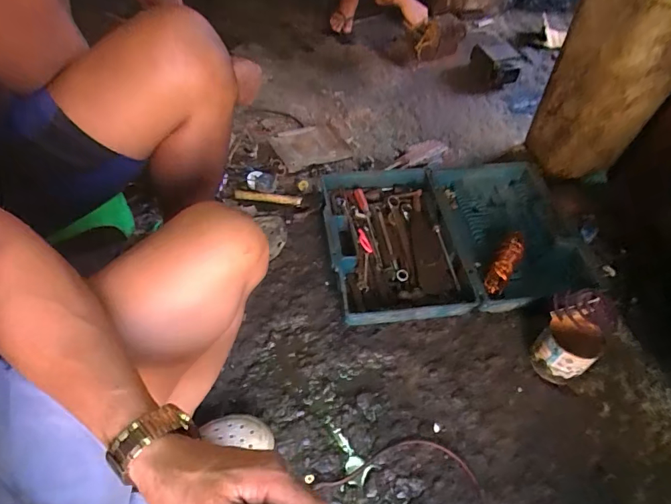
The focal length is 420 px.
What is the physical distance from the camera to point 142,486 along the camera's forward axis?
280 mm

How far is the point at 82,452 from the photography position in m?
0.393

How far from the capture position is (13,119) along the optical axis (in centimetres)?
52.7

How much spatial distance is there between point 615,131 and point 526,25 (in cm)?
105.7

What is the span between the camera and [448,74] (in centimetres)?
147.2

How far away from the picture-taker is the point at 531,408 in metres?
0.813

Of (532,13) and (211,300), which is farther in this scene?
(532,13)

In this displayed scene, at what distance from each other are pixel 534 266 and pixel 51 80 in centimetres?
96.5

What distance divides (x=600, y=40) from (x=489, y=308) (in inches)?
26.95

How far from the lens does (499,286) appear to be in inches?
35.26

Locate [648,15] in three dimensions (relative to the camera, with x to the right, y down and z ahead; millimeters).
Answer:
(636, -479, 848)

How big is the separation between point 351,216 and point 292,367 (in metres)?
0.384

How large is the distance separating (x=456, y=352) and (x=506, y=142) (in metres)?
0.733

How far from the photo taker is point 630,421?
2.614 feet

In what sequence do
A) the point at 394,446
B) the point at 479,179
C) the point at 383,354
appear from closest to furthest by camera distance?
the point at 394,446, the point at 383,354, the point at 479,179

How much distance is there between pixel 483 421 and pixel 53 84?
87.3 centimetres

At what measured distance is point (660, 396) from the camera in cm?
82.9

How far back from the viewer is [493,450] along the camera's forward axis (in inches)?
30.30

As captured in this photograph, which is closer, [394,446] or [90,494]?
[90,494]

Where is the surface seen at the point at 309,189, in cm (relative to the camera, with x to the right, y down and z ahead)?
(-6.9, -16.7, 111.5)

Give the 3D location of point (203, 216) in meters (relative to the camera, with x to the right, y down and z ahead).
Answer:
(-0.134, -0.036, 0.424)

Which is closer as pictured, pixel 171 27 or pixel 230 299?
pixel 230 299

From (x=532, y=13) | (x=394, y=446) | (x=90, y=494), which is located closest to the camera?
(x=90, y=494)
